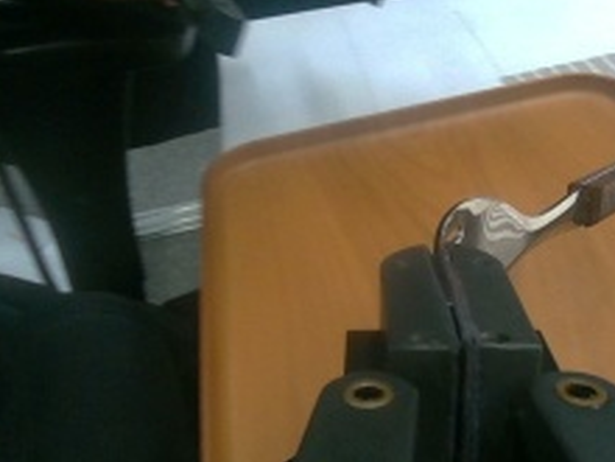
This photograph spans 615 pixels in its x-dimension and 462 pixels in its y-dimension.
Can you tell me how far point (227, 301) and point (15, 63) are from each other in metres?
0.21

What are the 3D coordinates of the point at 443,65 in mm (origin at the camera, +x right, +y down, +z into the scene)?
(100, -120, 441)

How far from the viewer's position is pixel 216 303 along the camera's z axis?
0.30 m

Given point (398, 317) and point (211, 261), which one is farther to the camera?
point (211, 261)

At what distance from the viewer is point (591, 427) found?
0.202 feet

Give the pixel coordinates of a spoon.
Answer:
[546,214]

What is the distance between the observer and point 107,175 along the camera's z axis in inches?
19.09

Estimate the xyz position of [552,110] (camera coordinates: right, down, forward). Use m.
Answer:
(0.154, -0.076, 0.370)

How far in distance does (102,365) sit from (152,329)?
33 millimetres

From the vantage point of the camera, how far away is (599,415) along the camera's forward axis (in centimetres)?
6.3

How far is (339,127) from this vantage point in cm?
38.5

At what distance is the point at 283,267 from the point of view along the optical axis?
0.31 meters

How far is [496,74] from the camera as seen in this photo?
42.0 cm

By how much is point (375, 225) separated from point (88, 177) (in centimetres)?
25.6

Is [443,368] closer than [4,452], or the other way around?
[443,368]

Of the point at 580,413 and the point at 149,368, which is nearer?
the point at 580,413

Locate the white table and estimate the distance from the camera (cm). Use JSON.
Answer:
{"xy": [378, 54], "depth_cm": 46.9}

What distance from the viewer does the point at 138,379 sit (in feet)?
0.92

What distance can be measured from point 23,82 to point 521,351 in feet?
1.30
